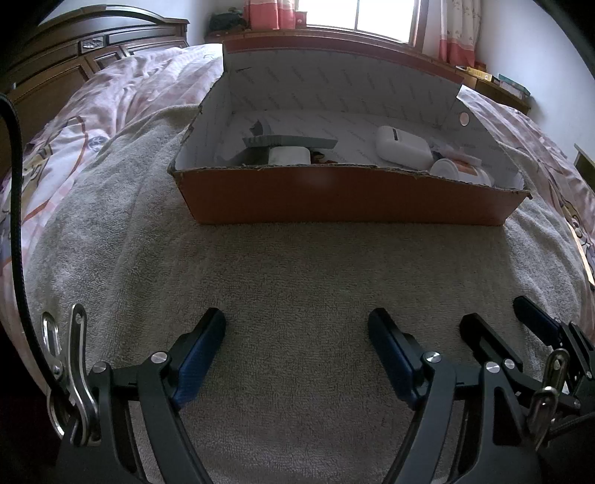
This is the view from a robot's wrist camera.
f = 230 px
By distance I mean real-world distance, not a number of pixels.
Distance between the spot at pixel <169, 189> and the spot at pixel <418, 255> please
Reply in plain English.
My estimate is 18.9 cm.
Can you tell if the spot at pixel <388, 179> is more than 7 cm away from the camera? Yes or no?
yes
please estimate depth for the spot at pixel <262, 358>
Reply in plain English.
Maybe 10.5 cm.
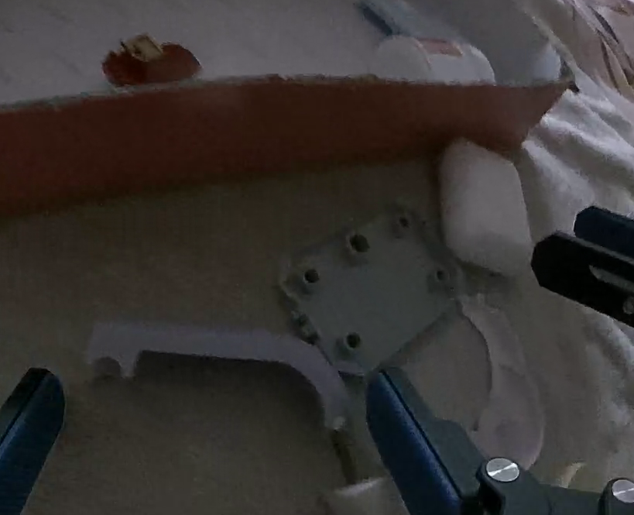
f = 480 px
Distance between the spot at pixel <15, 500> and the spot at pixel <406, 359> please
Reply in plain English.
My estimate is 12.3 cm.
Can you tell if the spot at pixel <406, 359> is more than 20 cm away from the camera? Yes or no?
no
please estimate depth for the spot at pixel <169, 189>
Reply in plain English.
Maybe 14.8 cm.
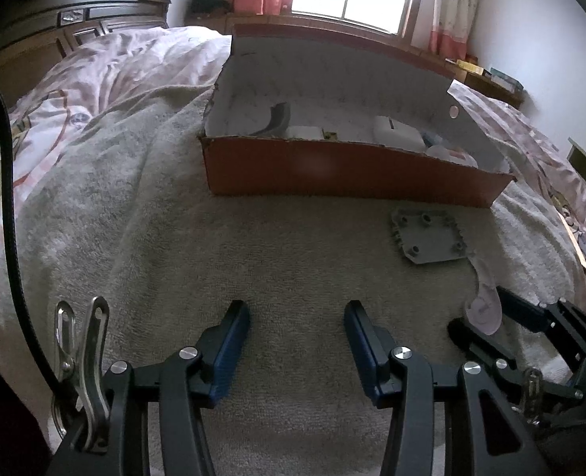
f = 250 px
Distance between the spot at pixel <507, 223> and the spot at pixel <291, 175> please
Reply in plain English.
My estimate is 24.4 cm.
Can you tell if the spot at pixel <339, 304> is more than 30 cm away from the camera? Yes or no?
no
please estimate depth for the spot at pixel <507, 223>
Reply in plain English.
Maybe 19.5 cm.
